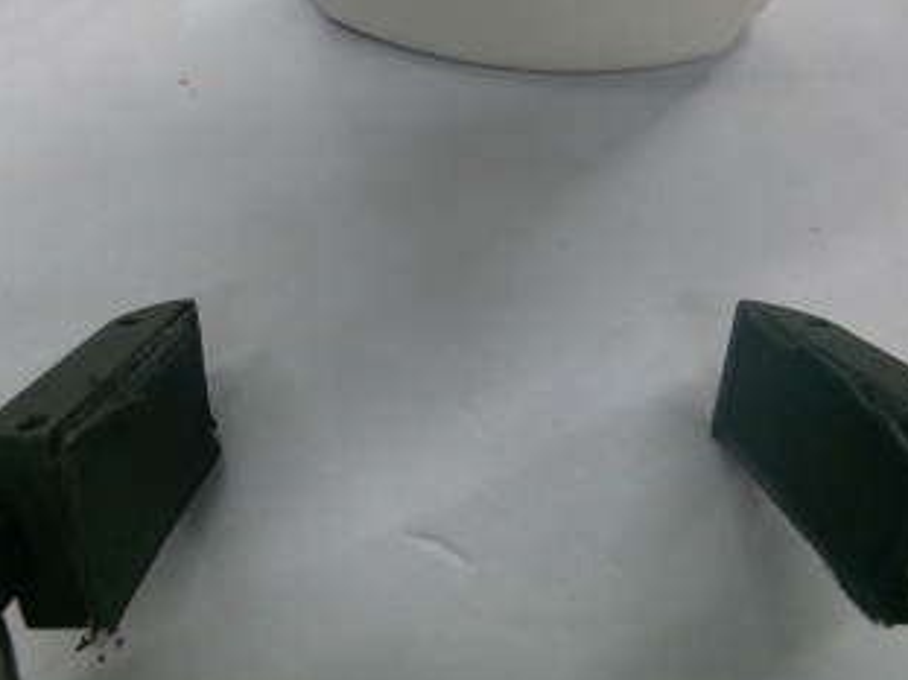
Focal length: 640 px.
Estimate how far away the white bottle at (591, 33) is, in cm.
13.8
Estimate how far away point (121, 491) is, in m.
0.069
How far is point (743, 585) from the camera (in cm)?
9.3
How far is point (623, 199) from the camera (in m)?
0.121
